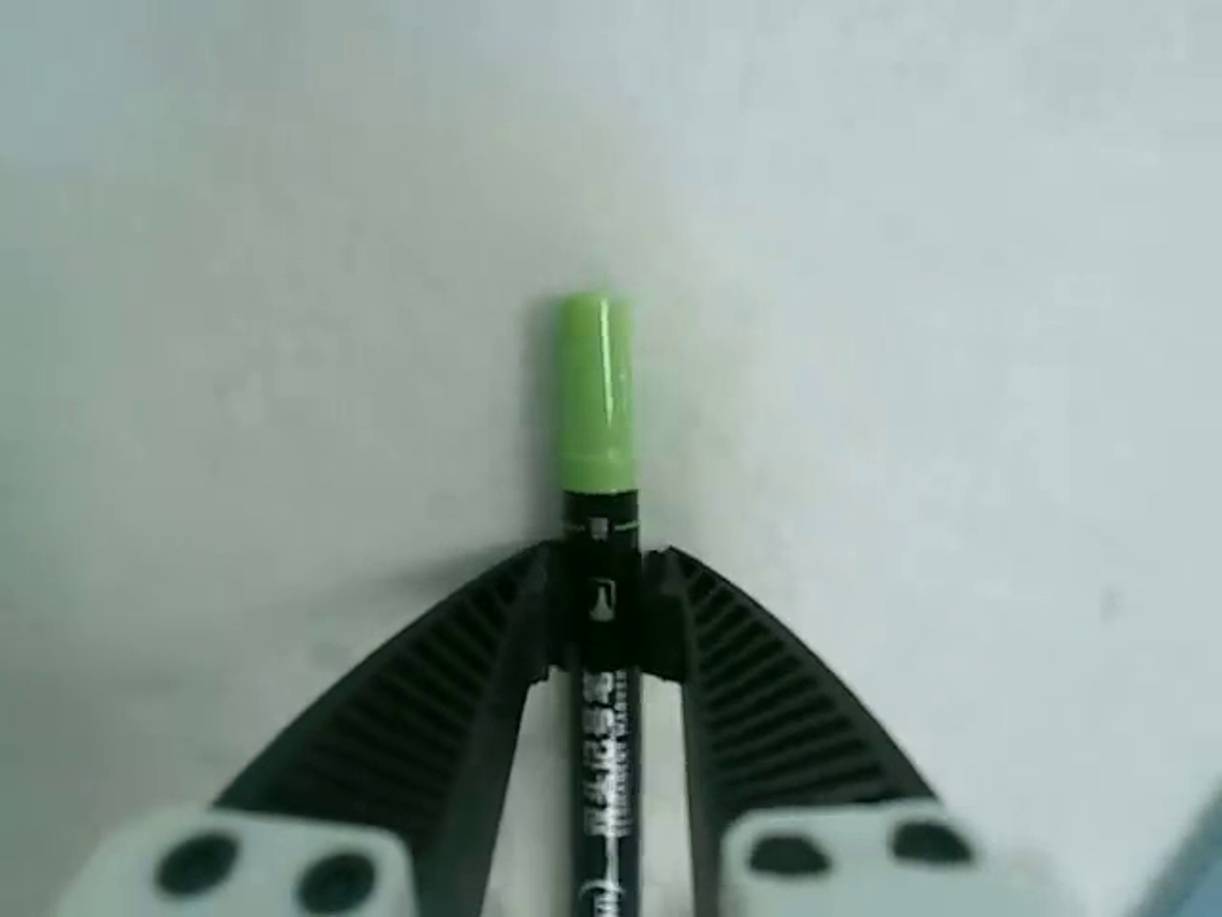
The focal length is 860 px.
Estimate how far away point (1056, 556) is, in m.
0.14
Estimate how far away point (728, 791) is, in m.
0.09
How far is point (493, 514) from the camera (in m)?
0.13
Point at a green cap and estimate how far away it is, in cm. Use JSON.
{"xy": [596, 383], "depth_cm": 12.5}
